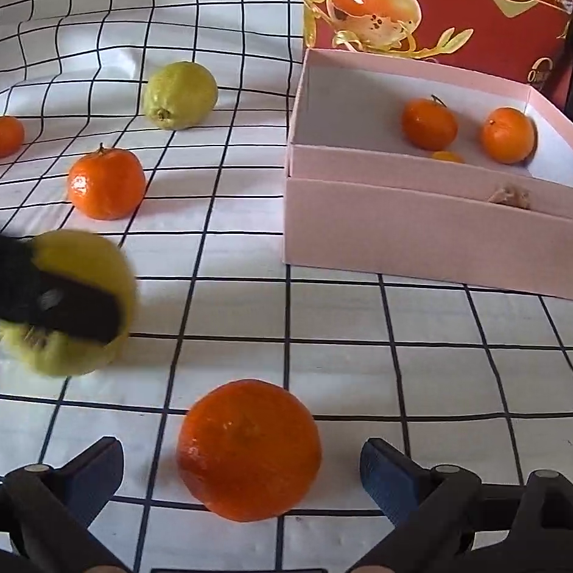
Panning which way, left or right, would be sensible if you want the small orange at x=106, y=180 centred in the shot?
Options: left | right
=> left
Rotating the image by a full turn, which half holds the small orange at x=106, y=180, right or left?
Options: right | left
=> left
